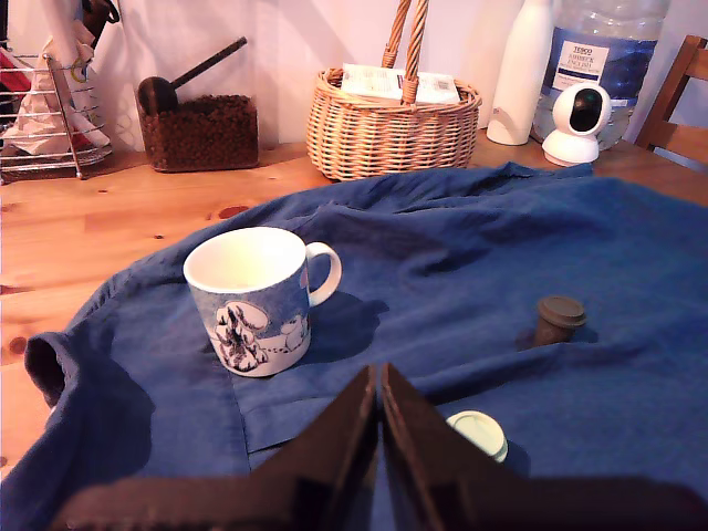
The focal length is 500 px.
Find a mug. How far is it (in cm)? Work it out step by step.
Position in the image: (247, 273)
Edges: (202, 321), (341, 266)
Apparent size = √((341 - 202)² + (321 - 266)²) = 149 px
Actual size ≈ 11.1 cm
Depth = focal length · actual size / apparent size = 500 · 11.1 / 149 = 37.2 cm
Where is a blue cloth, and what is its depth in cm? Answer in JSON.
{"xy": [450, 253], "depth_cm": 48.4}
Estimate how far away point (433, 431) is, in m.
0.090
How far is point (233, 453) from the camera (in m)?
0.302
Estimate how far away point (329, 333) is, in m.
0.400
